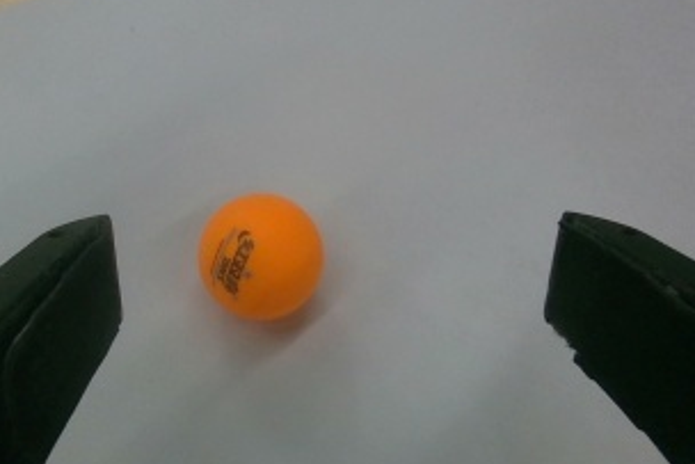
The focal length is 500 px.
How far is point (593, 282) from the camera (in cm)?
6.8
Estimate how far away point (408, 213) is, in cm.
19.8
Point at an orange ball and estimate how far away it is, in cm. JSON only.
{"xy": [261, 259], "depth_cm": 14.2}
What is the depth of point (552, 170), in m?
0.217
